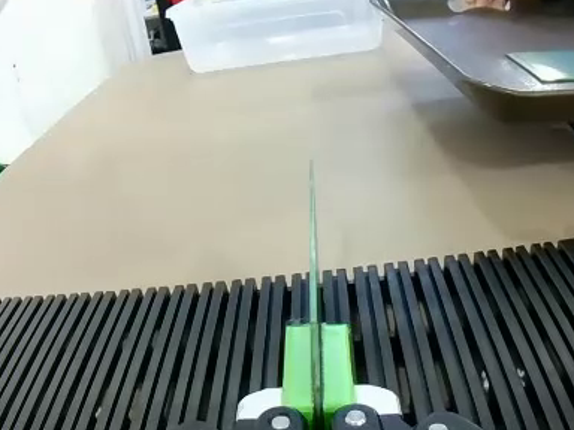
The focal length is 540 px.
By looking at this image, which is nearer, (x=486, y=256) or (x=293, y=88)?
(x=486, y=256)

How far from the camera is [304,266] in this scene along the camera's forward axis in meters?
0.312

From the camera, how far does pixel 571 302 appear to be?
0.744ft

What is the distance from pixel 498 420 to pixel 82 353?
0.190 m

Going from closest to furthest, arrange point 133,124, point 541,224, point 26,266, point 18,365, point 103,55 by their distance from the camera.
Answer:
point 18,365
point 541,224
point 26,266
point 133,124
point 103,55

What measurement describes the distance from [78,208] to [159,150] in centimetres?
11.9

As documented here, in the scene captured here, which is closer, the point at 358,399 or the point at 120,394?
the point at 358,399

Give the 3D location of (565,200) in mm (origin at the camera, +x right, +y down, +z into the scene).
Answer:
(186, -9, 328)

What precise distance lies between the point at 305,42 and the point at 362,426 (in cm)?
71.0

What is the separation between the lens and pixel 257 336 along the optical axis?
0.241 m

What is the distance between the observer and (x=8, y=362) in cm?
24.8

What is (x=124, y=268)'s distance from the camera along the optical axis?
0.339 metres

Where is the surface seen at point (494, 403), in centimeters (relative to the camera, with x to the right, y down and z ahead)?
(8.1, 7.5, 19.3)

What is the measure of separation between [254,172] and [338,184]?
78 millimetres

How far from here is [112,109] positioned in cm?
70.1

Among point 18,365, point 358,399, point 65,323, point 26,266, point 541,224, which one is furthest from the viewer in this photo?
point 26,266

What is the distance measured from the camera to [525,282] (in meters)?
0.247

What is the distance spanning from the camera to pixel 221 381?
8.55 inches

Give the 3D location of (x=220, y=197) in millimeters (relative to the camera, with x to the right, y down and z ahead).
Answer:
(-51, -13, 410)

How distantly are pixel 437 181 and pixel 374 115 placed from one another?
6.31 inches

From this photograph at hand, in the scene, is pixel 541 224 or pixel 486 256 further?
pixel 541 224

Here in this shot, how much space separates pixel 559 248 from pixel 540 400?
4.33 inches

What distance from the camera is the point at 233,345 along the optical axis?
0.242 metres
